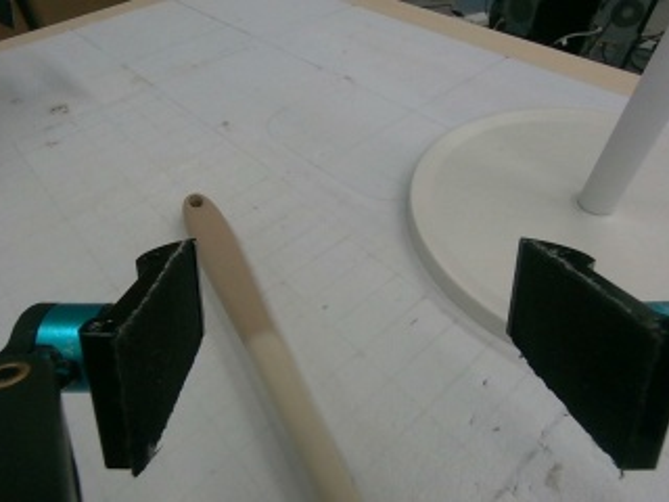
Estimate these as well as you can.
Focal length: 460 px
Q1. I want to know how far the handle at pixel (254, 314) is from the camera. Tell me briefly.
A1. The depth is 8.6 inches.

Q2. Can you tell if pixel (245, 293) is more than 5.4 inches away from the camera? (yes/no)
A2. yes

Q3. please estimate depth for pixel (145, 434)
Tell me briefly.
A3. Close to 2.8 inches.

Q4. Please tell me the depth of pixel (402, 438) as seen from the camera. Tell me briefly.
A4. Roughly 7.4 inches.

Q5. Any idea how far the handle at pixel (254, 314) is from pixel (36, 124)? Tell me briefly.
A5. Somewhere around 11.2 inches.

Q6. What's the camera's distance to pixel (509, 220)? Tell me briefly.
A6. Estimated at 10.2 inches.

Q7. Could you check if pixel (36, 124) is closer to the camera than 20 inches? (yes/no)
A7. yes

